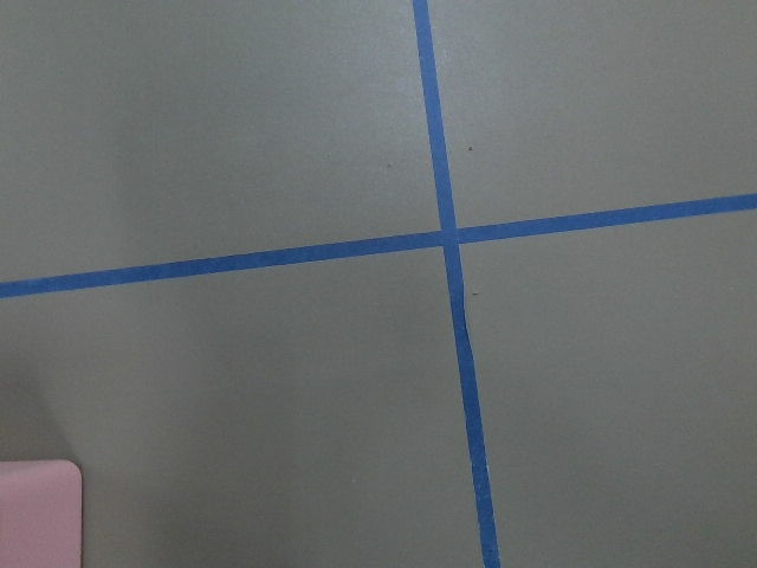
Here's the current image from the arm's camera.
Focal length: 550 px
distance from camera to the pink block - 28.1cm.
